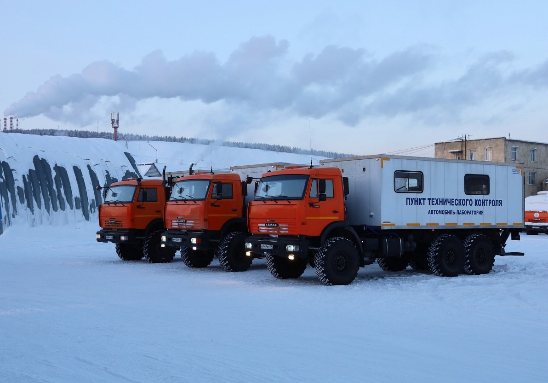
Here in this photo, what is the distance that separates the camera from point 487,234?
1677cm

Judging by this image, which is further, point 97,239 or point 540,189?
point 540,189

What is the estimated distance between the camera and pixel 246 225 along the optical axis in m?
16.9

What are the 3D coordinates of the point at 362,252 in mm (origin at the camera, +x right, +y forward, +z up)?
(2067, 13906, -1420)

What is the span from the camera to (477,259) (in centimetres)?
1598

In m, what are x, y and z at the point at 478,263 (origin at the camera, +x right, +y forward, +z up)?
(5.53, 15.98, -1.94)

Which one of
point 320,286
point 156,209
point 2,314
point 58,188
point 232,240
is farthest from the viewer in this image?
point 58,188

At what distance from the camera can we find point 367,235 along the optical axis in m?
14.6

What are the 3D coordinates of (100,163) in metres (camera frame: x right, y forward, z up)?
(-11.70, 40.03, 1.91)

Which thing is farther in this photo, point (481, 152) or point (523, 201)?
point (481, 152)

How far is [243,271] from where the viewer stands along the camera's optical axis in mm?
16531

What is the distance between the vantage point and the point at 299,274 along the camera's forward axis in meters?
15.3

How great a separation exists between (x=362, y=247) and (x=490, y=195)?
15.7 feet

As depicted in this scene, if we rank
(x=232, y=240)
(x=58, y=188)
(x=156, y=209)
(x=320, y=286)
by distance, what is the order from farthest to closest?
(x=58, y=188) > (x=156, y=209) > (x=232, y=240) > (x=320, y=286)

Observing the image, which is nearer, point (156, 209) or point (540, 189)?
point (156, 209)

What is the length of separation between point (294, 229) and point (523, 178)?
7.79 m

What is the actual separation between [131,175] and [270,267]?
91.1 feet

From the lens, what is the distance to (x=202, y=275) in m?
15.6

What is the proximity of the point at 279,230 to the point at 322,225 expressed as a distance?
3.22 feet

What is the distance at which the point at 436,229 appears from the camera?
50.9 ft

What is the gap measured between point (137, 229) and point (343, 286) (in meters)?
8.59

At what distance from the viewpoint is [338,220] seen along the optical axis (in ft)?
44.7

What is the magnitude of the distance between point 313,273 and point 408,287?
4.19 meters
